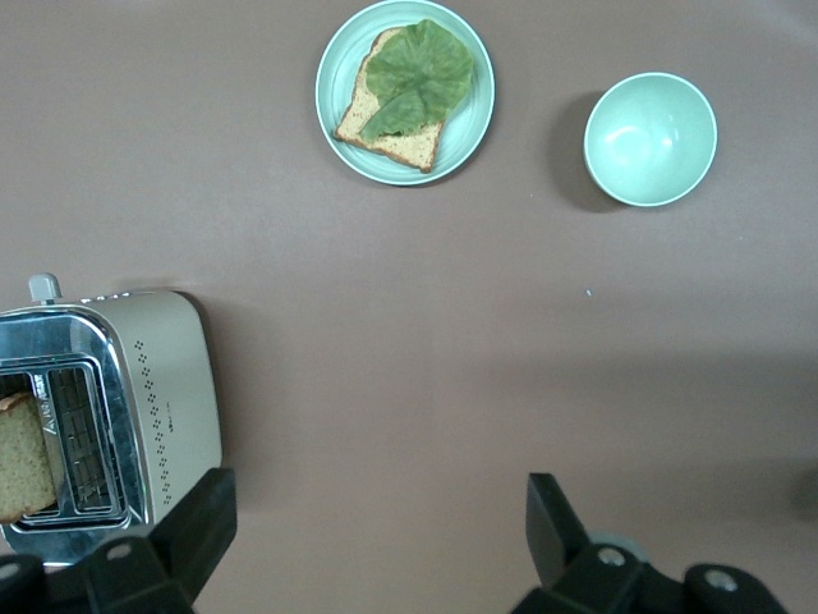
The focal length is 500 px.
1. the green bowl @ 652,140 how wide
Tell me briefly.
Best guess: 13.3 centimeters.
2. The green bowl @ 652,140 vs the toaster @ 115,365, which is nearer the lens? Tell me briefly.
The toaster is closer.
3. How far away does the plate @ 467,124 sit from the point where this was shot? Tell me briefly.
About 56.0 centimeters from the camera.
